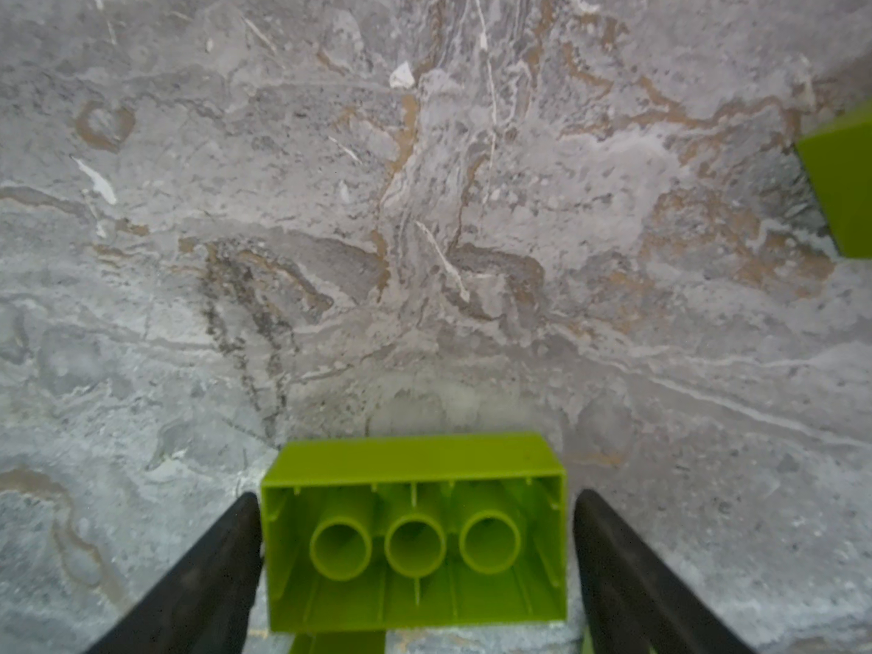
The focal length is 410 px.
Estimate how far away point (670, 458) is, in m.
0.11
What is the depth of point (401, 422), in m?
0.11
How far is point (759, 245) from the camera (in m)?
0.10
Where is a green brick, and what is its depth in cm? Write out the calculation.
Position in the image: (414, 530)
Edge pixels: (264, 539), (565, 526)
Span in pixels = √((565 - 264)² + (539 - 526)²) = 301 px
True span ≈ 6.3 cm
Distance from the camera = focal length × true span / span in pixels = 410 × 6.3 / 301 = 8.6 cm
